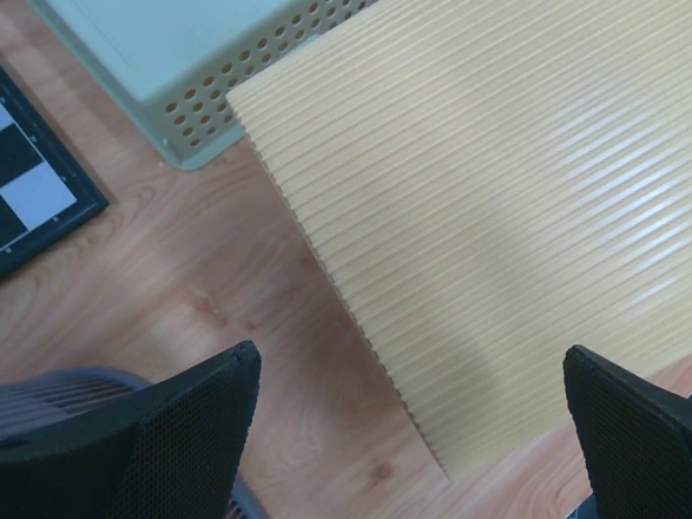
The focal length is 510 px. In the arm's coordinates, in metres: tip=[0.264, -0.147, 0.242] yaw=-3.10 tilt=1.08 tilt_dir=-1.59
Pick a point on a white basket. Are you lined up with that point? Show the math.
White basket: at (169, 52)
Spot straight below the gripper: (399, 359)
Offset right in the image ≈ -0.136 m
Offset up in the image ≈ 0.187 m
Image right, in the arm's axes = (cos(yaw), sin(yaw)) = (cos(-3.10), sin(-3.10)) = (-0.999, -0.042)
Image up, in the arm's axes = (-sin(yaw), cos(yaw)) = (0.042, -0.999)
Move = offset right × image right + offset up × image up = -0.136 × (-0.999, -0.042) + 0.187 × (0.042, -0.999) = (0.144, -0.181) m
Target = tip + move = (0.264, -0.147) + (0.144, -0.181) = (0.408, -0.328) m
Length of the move = √(0.144² + (-0.181)²) = 0.231 m
Lined up (within 0.02 m)? 0.231 ≥ 0.02, so no
